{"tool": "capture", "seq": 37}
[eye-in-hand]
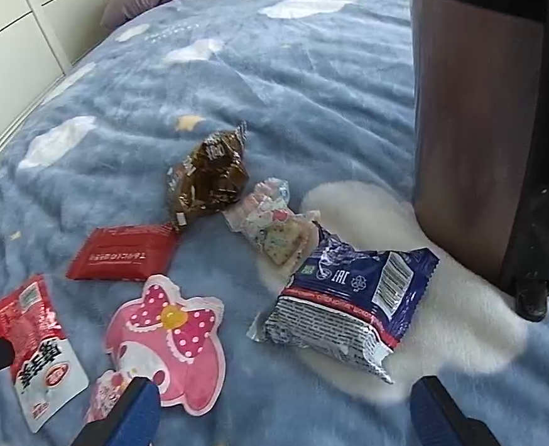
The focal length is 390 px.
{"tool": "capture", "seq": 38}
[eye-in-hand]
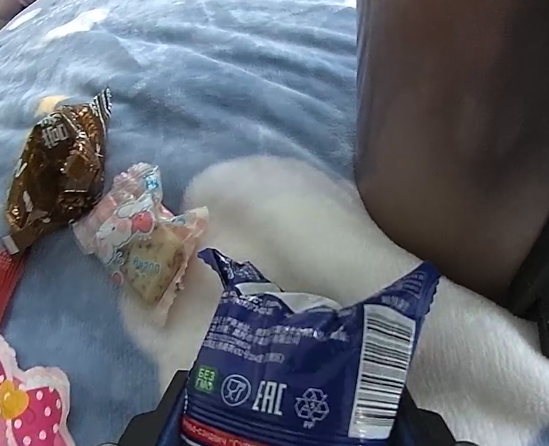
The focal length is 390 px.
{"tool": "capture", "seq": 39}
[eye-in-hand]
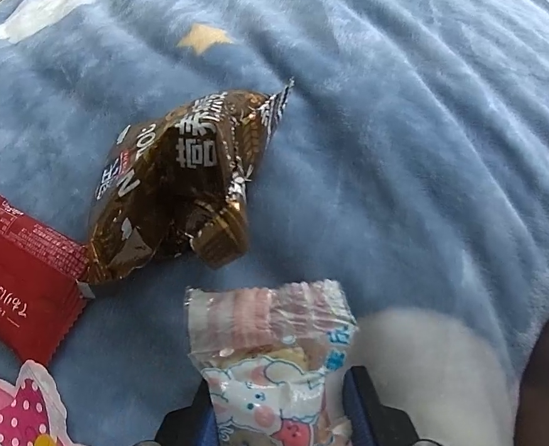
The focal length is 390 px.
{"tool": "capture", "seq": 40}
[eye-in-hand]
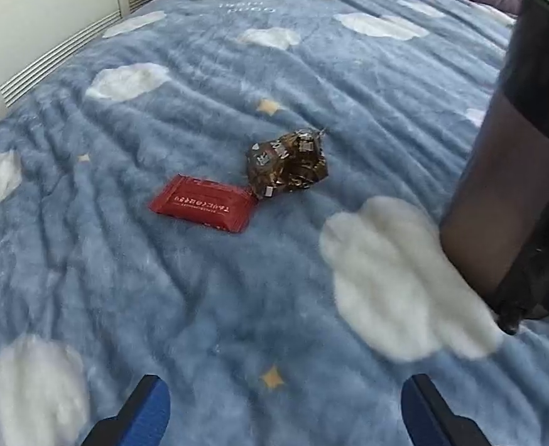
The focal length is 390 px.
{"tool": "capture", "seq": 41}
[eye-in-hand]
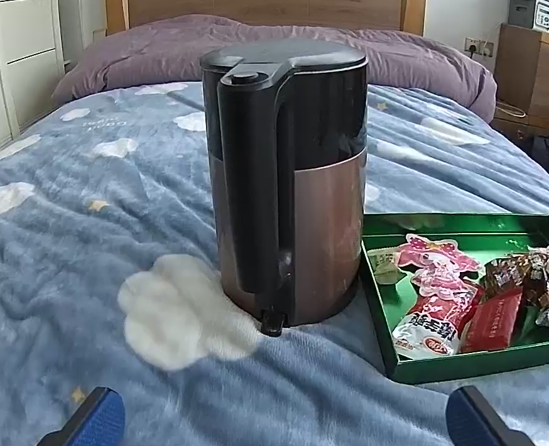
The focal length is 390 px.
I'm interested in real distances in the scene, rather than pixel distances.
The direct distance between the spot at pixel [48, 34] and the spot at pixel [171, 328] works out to 1.870 meters.
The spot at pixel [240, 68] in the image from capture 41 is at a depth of 0.215 meters.
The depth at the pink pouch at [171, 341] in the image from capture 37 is 0.212 meters.
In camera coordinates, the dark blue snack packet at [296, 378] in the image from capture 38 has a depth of 0.080 meters.
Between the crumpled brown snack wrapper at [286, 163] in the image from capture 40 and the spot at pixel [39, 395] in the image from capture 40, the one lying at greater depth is the crumpled brown snack wrapper at [286, 163] in the image from capture 40.
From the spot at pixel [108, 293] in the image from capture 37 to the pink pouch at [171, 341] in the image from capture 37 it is 0.076 meters.
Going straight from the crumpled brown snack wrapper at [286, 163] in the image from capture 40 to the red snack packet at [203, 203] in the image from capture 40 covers 0.079 meters.
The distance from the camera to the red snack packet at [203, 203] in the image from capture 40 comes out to 0.330 meters.
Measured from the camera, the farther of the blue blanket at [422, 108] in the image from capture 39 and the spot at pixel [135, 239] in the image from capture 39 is the blue blanket at [422, 108] in the image from capture 39.
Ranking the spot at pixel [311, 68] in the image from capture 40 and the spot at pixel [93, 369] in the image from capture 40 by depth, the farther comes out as the spot at pixel [311, 68] in the image from capture 40.
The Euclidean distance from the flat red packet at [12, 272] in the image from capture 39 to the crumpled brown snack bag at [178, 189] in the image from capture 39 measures 0.079 meters.
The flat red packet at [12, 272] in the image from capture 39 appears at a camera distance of 0.128 meters.
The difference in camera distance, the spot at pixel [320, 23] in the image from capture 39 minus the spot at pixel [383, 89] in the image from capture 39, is 0.037 meters.
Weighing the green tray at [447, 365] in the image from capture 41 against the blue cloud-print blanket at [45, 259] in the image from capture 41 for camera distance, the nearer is the green tray.
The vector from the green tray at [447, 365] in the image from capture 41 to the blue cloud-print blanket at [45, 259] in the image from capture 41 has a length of 0.458 meters.
